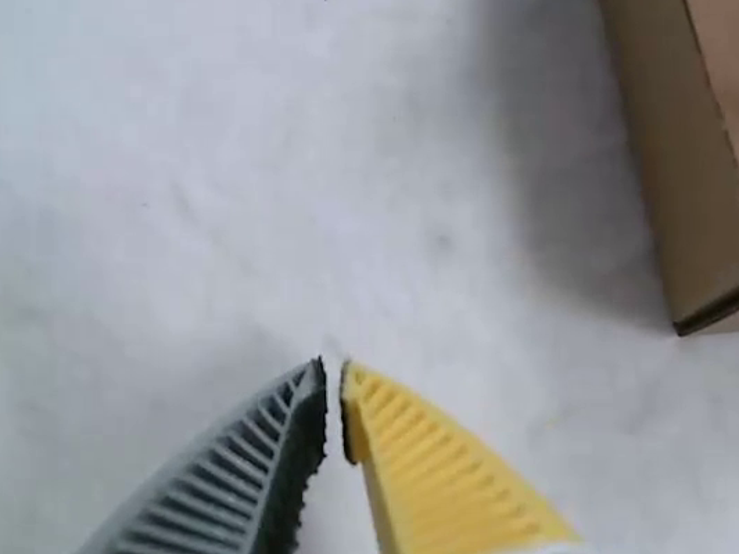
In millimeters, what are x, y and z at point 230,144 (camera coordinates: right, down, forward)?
(-44, -42, 197)

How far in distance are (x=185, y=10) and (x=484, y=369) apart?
149mm

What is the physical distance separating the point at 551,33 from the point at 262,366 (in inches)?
5.32

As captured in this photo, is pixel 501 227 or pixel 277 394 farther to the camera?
pixel 501 227

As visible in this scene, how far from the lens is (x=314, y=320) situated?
0.608 feet

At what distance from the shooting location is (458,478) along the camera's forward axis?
10.1 centimetres

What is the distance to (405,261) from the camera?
0.187m

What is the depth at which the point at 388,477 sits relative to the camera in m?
0.104

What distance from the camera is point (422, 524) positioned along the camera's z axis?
0.305 feet

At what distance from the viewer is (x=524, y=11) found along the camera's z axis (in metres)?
0.197

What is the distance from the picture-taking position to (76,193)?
0.198m

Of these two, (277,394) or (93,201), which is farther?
(93,201)

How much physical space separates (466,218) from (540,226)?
0.070 ft

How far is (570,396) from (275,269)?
91mm

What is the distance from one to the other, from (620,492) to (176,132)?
165 millimetres

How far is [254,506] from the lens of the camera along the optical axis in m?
0.091

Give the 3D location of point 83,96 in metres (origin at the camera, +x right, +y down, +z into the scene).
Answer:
(-0.094, -0.059, 0.203)

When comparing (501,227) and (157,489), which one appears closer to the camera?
(157,489)

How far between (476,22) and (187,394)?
144 millimetres

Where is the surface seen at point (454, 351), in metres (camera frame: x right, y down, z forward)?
(0.024, 0.021, 0.180)

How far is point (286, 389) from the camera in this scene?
0.119 metres
